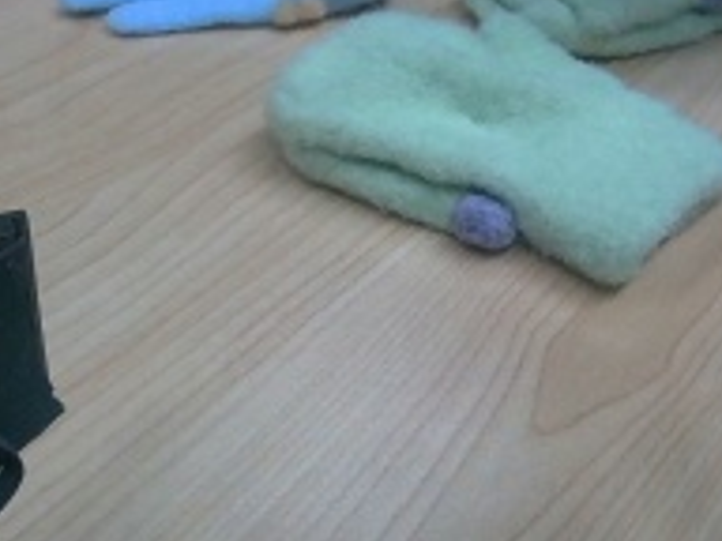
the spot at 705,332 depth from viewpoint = 18 centimetres
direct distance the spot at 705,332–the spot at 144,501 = 12 centimetres
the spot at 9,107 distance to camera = 25 centimetres
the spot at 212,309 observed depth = 18 centimetres
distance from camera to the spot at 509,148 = 20 centimetres
